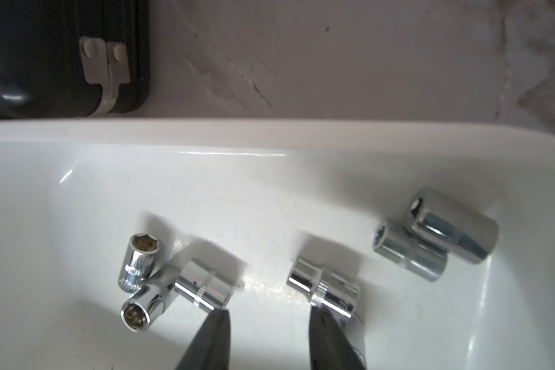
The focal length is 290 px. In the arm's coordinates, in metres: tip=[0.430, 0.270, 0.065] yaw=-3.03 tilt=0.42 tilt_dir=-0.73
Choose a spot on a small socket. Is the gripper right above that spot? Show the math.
Small socket: pixel (144, 244)
Spot straight below the gripper: (296, 265)
Error right in the image ≈ -0.076 m
Error up in the image ≈ 0.003 m
Image right, in the arm's axes = (cos(yaw), sin(yaw)) = (cos(-3.03), sin(-3.03)) = (-0.994, -0.111)
Image up, in the arm's axes = (-sin(yaw), cos(yaw)) = (0.111, -0.994)
Move = error right * image right + error up * image up = -0.076 * (-0.994, -0.111) + 0.003 * (0.111, -0.994) = (0.076, 0.005) m
Goal = tip + move = (0.430, 0.270) + (0.076, 0.005) = (0.506, 0.275) m
Length of the move = sqrt(0.076^2 + 0.005^2) = 0.076 m
Lined up (within 0.02 m)? 0.076 >= 0.02, so no
